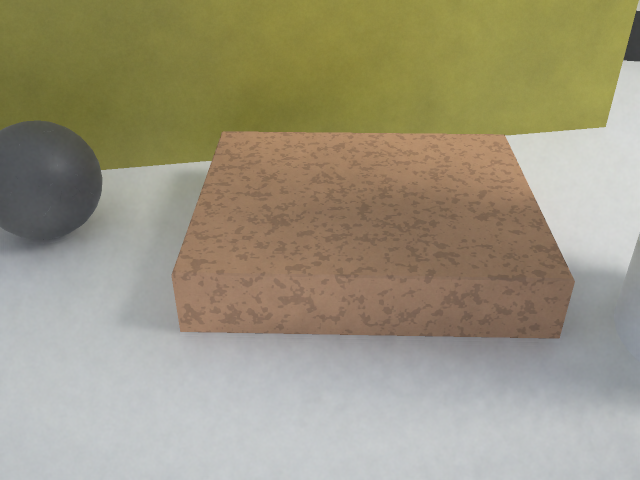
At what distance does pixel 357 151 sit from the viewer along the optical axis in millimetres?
338

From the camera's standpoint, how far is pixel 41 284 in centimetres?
29.6

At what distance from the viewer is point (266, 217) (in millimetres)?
285

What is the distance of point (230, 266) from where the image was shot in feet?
0.838

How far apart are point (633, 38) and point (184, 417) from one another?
1.578ft

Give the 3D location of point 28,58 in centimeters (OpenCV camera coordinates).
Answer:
(-15.2, -9.5, 34.4)

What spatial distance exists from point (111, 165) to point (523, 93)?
25.4 centimetres

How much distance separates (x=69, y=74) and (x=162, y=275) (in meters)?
0.132

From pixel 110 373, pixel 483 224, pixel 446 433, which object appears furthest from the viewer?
pixel 483 224

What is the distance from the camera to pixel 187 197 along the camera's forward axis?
360 mm

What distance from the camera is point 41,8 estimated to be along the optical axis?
1.089 ft

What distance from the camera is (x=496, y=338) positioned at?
10.48 inches

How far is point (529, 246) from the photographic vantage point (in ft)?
0.875

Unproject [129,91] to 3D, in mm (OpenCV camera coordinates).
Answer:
(-105, -82, 363)

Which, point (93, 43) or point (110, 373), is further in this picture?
point (93, 43)

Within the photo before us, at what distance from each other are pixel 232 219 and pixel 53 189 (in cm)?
8.3

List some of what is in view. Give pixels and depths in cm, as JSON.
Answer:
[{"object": "ball", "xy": [46, 180], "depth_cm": 29.2}]

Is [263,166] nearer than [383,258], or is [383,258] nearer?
[383,258]
